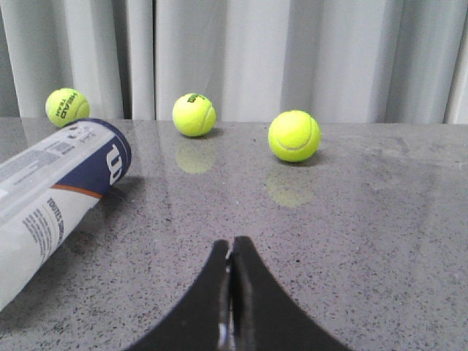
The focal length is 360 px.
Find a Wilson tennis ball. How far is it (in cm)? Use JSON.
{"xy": [295, 134], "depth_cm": 44.4}
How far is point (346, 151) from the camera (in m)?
0.516
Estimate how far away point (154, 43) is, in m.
0.635
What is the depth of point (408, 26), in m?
0.624
